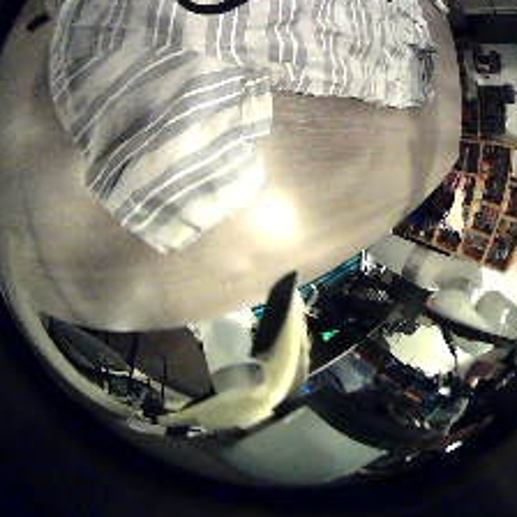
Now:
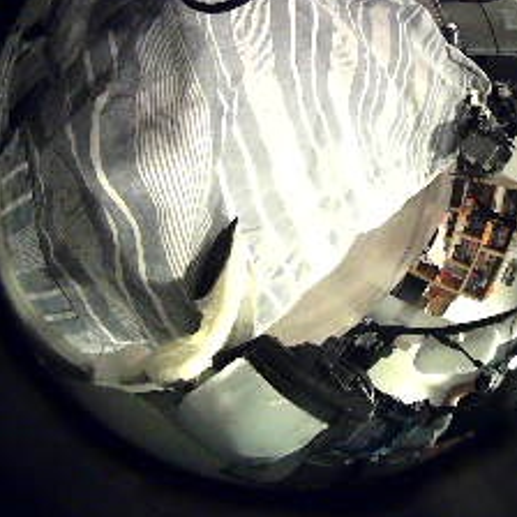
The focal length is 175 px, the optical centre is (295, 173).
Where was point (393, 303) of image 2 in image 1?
[403, 244]
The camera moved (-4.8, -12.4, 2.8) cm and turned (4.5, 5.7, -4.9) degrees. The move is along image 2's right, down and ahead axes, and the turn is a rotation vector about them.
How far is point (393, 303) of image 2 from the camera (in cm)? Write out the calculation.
In image 1: (403, 244)
Lens distortion: too large to triangulate
Depth ≈ 37.1 cm
